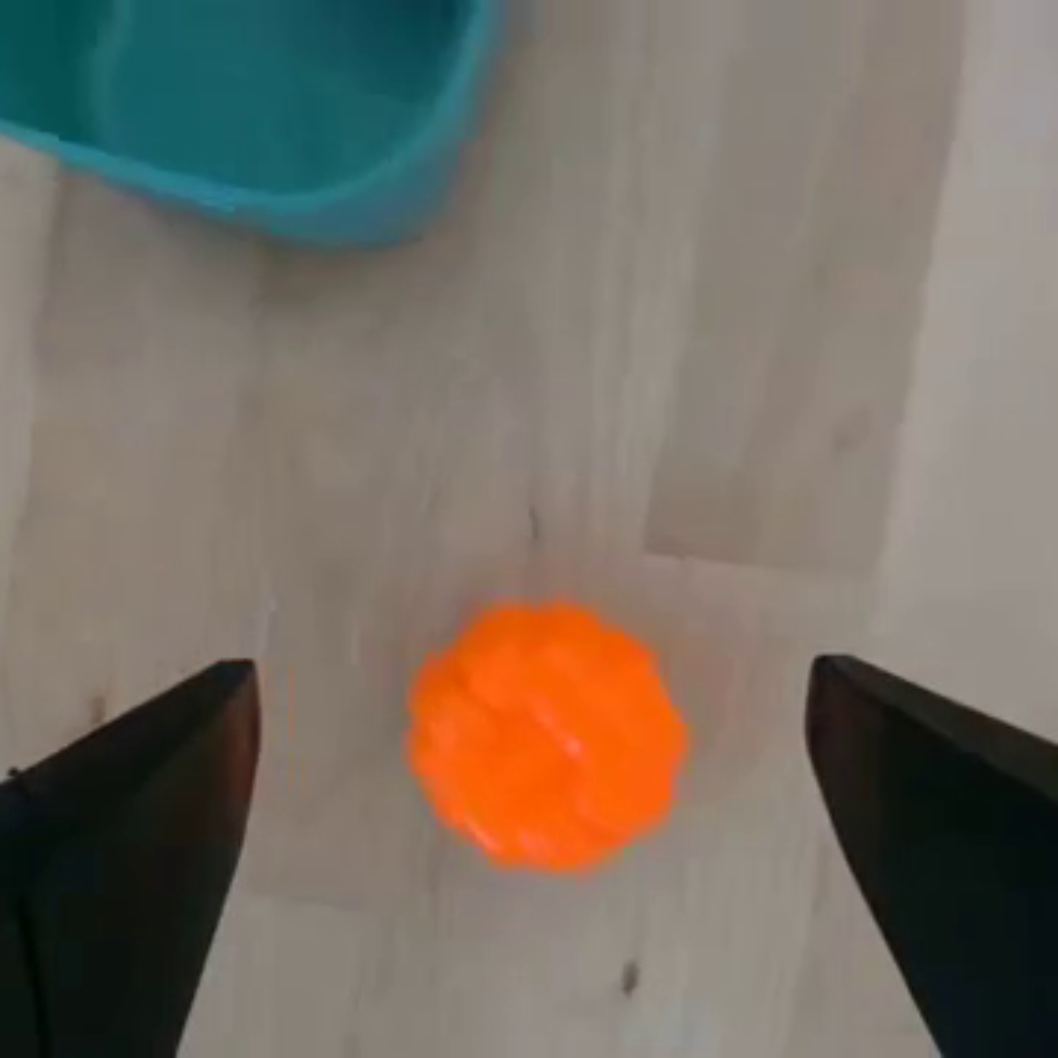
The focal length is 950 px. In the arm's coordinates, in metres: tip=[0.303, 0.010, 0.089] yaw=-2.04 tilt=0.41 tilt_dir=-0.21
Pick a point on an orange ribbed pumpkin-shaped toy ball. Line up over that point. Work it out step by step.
Orange ribbed pumpkin-shaped toy ball: pixel (548, 739)
Going straight down, the gripper lands at: (536, 633)
Gap right in the image ≈ 0.003 m
Gap up in the image ≈ -0.021 m
Image right, in the arm's axes = (cos(yaw), sin(yaw)) = (cos(-2.04), sin(-2.04)) = (-0.452, -0.892)
Image up, in the arm's axes = (-sin(yaw), cos(yaw)) = (0.892, -0.452)
Move = gap right × image right + gap up × image up = 0.003 × (-0.452, -0.892) + (-0.021) × (0.892, -0.452) = (-0.020, 0.007) m
New position = tip + move = (0.303, 0.010) + (-0.020, 0.007) = (0.283, 0.017) m
Length of the move = √((-0.020)² + 0.007²) = 0.021 m
Already lined up (within 0.02 m)? 0.021 ≥ 0.02, so no
